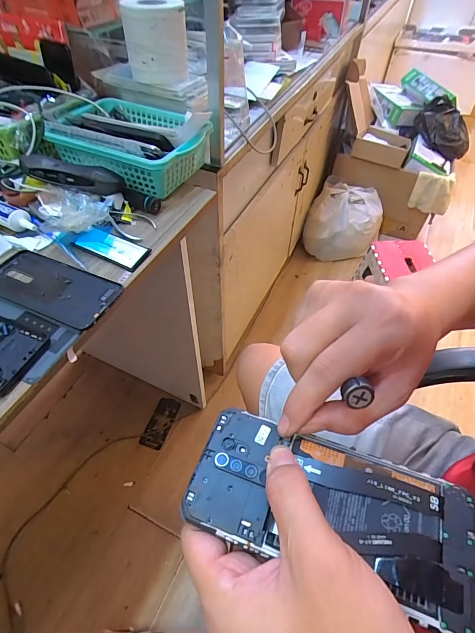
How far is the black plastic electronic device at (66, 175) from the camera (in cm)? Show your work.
Edge pixels: (20, 165), (126, 187)
True span ≈ 15.1 cm
Span in pixels = √((126 - 20)² + (187 - 165)²) = 108 px
Focal length ≈ 360 px
Distance from the camera = focal length × true span / span in pixels = 360 × 15.1 / 108 = 50.3 cm
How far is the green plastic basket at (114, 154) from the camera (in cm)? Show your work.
Edge pixels: (45, 122), (204, 165)
True span ≈ 26.4 cm
Span in pixels = √((204 - 45)² + (165 - 122)²) = 165 px
Distance from the camera = focal length × true span / span in pixels = 360 × 26.4 / 165 = 57.6 cm
